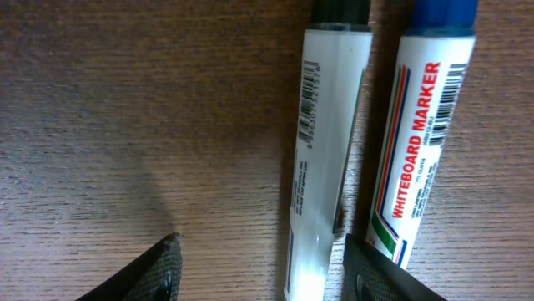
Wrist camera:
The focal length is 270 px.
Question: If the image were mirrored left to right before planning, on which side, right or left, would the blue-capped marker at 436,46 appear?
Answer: left

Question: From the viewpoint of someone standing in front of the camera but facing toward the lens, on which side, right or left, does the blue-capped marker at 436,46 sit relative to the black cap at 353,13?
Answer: left

